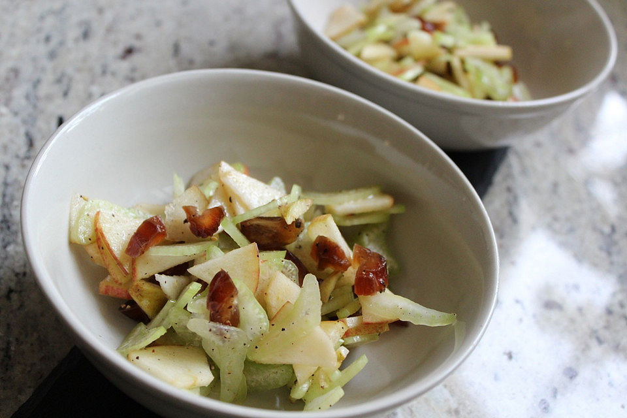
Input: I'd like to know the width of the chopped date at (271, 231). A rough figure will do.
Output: 11 mm
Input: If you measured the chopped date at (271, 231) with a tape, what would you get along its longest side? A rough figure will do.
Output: 20 mm
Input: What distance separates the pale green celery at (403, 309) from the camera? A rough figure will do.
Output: 280 mm
